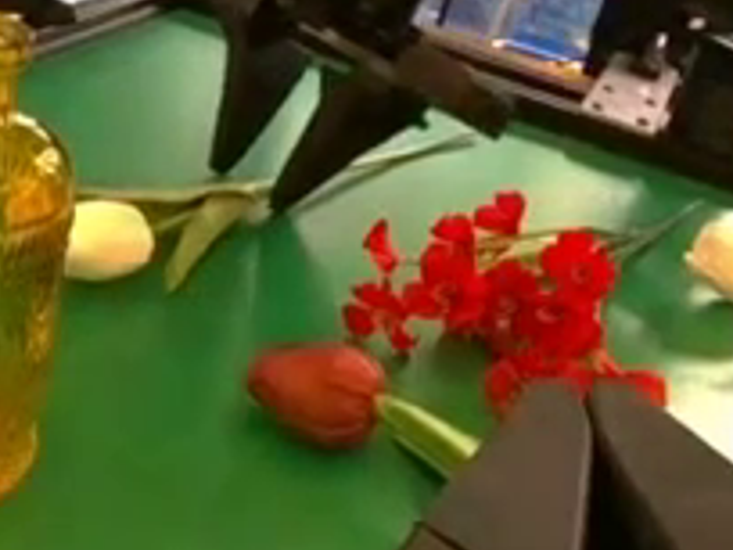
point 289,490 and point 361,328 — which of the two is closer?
point 289,490

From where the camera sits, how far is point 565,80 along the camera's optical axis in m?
0.807

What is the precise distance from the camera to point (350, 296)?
0.499 metres

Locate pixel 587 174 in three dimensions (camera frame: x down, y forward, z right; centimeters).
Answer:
(-6.2, 70.2, 13.6)

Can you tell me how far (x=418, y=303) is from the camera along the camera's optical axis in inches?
18.39

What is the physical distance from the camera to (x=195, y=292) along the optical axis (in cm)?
47.3

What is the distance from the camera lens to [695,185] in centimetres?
72.6

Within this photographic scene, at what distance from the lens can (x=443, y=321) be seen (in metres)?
0.467

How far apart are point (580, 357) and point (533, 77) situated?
0.390m

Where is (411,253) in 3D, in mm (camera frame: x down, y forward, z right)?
(-10, 548, 22)

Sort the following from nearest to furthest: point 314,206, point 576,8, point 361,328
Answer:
point 361,328, point 314,206, point 576,8

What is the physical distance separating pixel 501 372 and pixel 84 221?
16.7cm

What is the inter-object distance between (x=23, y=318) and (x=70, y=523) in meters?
0.068

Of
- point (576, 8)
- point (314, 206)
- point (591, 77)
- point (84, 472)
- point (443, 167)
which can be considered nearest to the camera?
point (84, 472)

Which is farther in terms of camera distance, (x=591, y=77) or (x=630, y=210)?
(x=591, y=77)

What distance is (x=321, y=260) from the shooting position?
1.709 feet

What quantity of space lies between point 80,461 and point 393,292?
0.167 metres

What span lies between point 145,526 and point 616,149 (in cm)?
48.4

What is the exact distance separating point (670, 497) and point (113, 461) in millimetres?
312

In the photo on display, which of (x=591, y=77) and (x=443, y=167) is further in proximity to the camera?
(x=591, y=77)

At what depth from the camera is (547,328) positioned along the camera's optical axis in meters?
0.453

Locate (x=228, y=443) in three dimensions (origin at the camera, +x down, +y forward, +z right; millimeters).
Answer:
(56, 392, -45)

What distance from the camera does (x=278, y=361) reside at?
0.392 metres
